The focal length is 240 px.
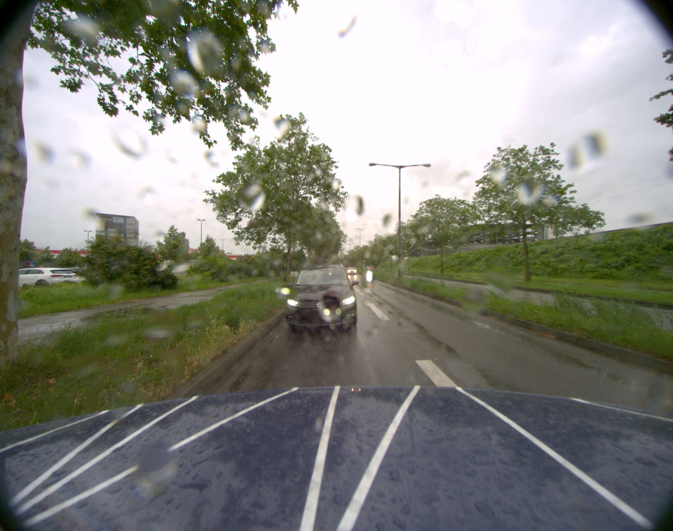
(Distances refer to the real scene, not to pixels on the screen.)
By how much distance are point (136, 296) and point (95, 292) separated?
1.70m

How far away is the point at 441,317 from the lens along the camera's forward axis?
24.1ft

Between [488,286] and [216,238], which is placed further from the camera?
[216,238]

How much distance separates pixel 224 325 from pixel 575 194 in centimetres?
2022

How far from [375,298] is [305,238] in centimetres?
2167

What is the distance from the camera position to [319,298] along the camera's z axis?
563 cm

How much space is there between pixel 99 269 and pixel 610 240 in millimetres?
45864

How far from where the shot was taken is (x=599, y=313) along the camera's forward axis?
17.0 feet

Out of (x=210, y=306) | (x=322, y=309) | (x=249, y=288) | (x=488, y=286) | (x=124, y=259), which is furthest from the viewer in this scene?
(x=488, y=286)

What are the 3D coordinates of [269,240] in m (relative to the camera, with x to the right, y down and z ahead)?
(-5.69, -2.33, 19.75)

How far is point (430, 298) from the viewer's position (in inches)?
434

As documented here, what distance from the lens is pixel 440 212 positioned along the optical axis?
100 ft

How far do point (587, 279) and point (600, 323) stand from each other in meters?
25.1

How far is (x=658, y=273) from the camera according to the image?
19.5 metres

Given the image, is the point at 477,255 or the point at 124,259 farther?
the point at 477,255

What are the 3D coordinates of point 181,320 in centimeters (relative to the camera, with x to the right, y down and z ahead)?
(-429, 143, 648)

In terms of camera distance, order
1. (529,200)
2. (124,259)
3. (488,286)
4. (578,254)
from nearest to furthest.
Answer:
(124,259), (529,200), (488,286), (578,254)

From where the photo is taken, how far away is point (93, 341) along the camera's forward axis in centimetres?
437

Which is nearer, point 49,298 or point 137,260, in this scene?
point 49,298

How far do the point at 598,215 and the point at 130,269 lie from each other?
29.9 meters

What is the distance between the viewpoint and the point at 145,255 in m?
14.0

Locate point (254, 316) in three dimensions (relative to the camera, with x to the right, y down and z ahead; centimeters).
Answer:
(-253, 145, 713)

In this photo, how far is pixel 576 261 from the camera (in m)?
27.3
